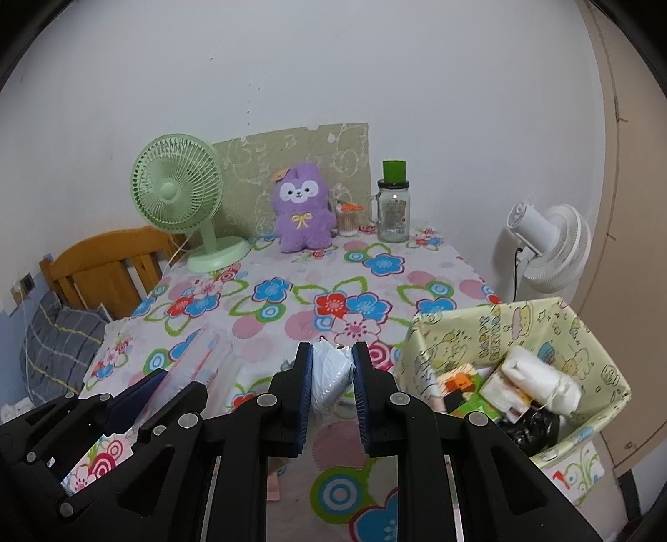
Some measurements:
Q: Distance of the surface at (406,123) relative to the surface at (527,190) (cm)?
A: 48.8 cm
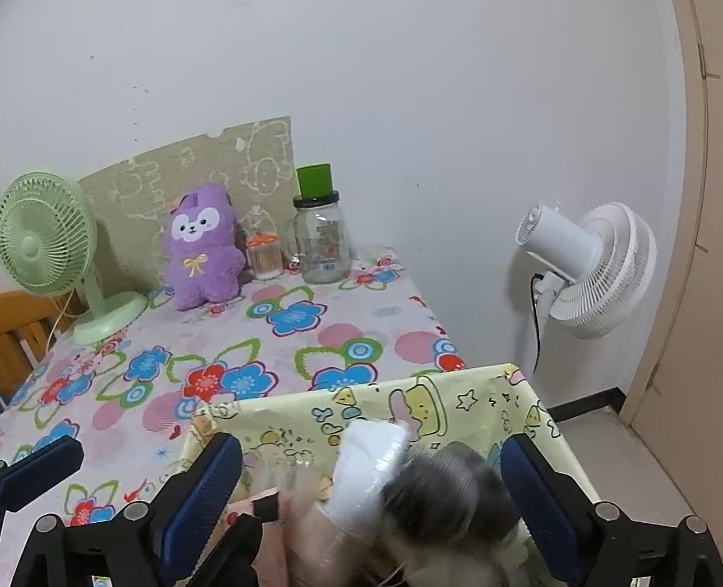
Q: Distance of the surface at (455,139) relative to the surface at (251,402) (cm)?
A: 64.0 cm
